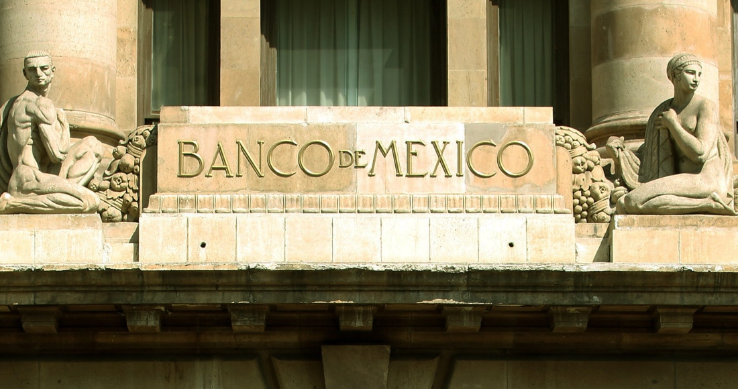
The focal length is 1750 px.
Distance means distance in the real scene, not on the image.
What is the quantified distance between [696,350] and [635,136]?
3956 mm

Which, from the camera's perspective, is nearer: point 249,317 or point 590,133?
point 249,317

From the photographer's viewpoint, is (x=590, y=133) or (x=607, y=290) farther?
(x=590, y=133)

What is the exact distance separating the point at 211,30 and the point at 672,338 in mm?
9022

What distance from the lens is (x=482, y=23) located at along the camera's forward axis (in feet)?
84.6

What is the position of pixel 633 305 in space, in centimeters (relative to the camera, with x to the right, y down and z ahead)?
(303, 128, 2005)

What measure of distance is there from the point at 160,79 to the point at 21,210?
5.55 meters

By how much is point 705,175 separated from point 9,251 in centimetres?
845

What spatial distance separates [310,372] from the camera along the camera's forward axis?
2102cm

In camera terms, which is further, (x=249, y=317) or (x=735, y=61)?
(x=735, y=61)

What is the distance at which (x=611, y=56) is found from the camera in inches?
971

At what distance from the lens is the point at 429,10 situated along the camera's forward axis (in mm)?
26391

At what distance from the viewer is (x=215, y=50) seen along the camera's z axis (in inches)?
1029

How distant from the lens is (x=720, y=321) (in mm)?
20828

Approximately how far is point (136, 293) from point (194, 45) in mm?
7227

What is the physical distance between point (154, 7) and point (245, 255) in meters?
6.80

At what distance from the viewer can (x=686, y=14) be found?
2444 cm

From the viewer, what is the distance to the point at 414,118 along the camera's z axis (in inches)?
852

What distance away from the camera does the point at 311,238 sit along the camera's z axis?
68.7 ft

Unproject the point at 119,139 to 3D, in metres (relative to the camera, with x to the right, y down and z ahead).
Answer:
(-3.50, -0.77, 24.48)

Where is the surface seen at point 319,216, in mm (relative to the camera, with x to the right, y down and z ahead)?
(-595, 263, 21062)
